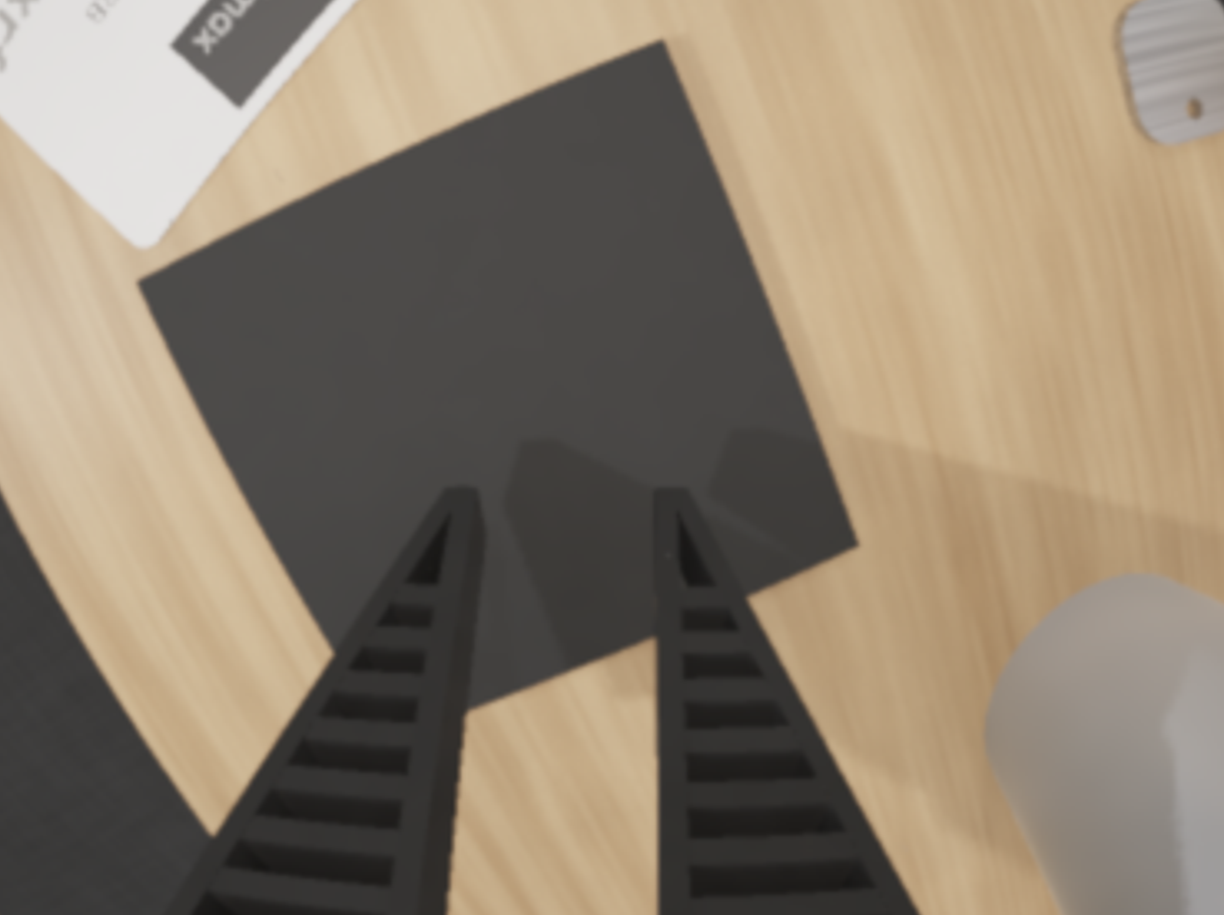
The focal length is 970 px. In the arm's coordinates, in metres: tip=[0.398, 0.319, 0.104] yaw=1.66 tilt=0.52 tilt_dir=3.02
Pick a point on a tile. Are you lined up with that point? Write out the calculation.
Tile: at (512, 369)
Going straight down, the gripper lands at: (563, 480)
Gap right in the picture ≈ -0.008 m
Gap up in the picture ≈ 0.017 m
Picture right, in the arm's axes = (cos(yaw), sin(yaw)) = (cos(1.66), sin(1.66)) = (-0.089, 0.996)
Picture up, in the arm's axes = (-sin(yaw), cos(yaw)) = (-0.996, -0.089)
Move = gap right · picture right + gap up · picture up = -0.008 · (-0.089, 0.996) + 0.017 · (-0.996, -0.089) = (-0.016, -0.009) m
Target = tip + move = (0.398, 0.319) + (-0.016, -0.009) = (0.382, 0.310) m
Length of the move = √((-0.016)² + (-0.009)²) = 0.018 m
Lined up (within 0.02 m)? 0.018 < 0.02, so yes
